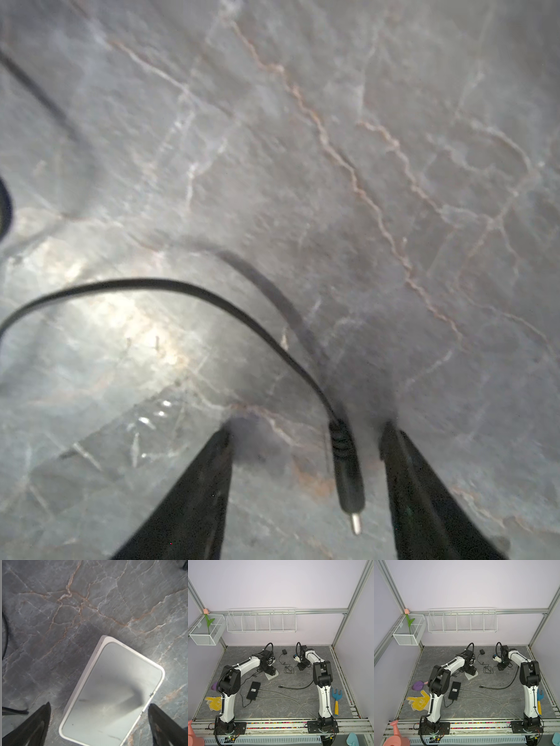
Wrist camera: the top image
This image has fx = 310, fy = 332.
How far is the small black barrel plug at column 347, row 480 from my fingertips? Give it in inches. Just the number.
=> 0.6
